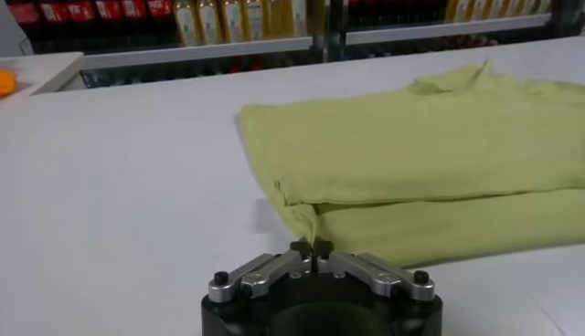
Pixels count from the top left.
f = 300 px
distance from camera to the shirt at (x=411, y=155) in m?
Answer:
0.321 meters
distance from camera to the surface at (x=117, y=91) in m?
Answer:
0.492 meters
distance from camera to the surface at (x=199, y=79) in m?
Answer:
0.524 meters
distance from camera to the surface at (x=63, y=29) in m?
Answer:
0.864 meters
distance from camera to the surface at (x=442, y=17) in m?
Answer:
1.128 meters
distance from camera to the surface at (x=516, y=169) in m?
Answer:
0.296 meters
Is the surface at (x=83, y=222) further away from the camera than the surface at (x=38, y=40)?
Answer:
No
